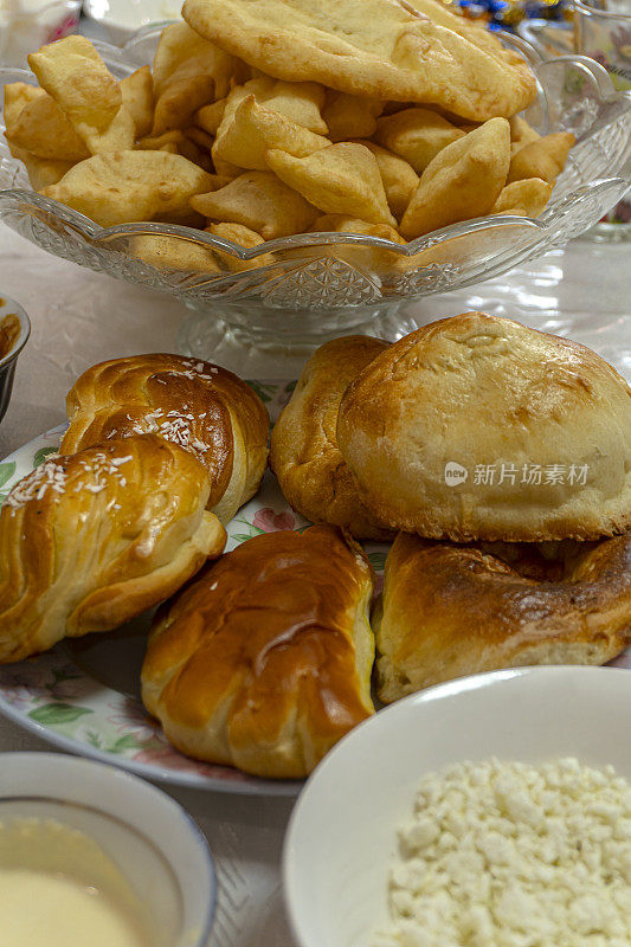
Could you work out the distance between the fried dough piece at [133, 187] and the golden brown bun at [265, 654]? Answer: 28.5 centimetres
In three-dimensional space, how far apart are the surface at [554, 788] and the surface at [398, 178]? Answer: 34.7 centimetres
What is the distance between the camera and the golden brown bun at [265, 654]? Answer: 51.7 centimetres
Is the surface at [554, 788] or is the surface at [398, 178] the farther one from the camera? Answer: the surface at [398, 178]
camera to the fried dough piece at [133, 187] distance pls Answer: 69.5 centimetres
